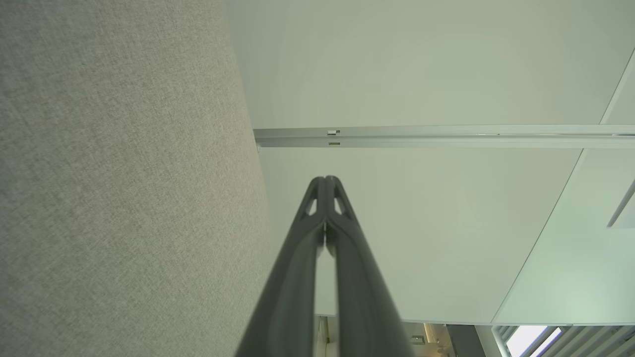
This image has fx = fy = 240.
Depth to the surface at (x=336, y=57), please. 545 mm.
Any idea how far the surface at (x=265, y=250) is from the surface at (x=210, y=193)? 213 mm.
Is the surface at (x=219, y=139) at a shallower depth than the surface at (x=443, y=197)? (Y/N) Y.
Estimate how far the surface at (x=524, y=197) lies from the surface at (x=336, y=57) in the physical scene. 644 mm.
How much farther from the viewer is the surface at (x=265, y=250) than the surface at (x=210, y=193)? 174 mm.
Check whether the distance from the camera to the surface at (x=439, y=231) exceeds 1900 mm. (Y/N) N.
Depth estimate for the surface at (x=524, y=197), please. 668 mm.
